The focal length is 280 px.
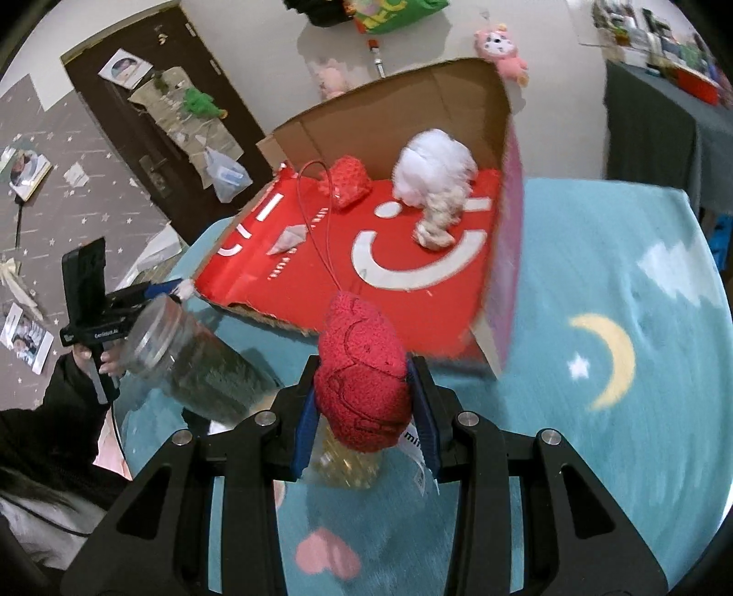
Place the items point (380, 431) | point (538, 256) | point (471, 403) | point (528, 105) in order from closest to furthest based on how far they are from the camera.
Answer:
point (380, 431) → point (471, 403) → point (538, 256) → point (528, 105)

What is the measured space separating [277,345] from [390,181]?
265 mm

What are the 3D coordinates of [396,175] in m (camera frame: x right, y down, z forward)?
(0.035, -0.123, 0.280)

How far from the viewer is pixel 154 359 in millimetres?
122

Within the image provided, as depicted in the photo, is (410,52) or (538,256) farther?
(410,52)

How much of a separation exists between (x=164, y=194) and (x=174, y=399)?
139.9 cm

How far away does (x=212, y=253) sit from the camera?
346mm

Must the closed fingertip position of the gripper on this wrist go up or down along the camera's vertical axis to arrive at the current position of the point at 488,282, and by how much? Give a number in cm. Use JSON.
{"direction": "up", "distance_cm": 4.1}

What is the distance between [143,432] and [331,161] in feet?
1.599

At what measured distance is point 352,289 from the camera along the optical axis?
259 mm

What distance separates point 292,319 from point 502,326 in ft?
0.623

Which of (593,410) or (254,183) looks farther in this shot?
(254,183)

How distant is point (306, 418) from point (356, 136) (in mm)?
362

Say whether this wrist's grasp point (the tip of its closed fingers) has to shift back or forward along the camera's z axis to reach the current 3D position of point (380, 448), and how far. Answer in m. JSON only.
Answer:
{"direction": "back", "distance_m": 0.033}

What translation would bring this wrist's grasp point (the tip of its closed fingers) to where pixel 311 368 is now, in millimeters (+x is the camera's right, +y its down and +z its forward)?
(-21, -7, -24)

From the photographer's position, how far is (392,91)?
26.7 cm

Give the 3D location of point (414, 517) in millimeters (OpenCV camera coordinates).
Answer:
(28, 126, 119)

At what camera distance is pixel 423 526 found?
11.4 centimetres

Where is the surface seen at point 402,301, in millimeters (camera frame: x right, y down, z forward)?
(31, 7, 224)

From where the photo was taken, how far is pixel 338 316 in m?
0.120

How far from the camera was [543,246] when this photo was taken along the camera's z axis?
199 millimetres

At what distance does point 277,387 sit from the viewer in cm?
21.3

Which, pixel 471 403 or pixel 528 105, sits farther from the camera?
pixel 528 105

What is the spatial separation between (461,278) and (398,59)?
1146 millimetres

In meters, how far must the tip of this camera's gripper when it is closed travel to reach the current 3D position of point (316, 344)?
0.119

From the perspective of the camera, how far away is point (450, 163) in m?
0.248

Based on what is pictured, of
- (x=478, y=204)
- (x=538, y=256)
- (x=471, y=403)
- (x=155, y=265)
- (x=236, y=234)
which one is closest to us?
(x=471, y=403)
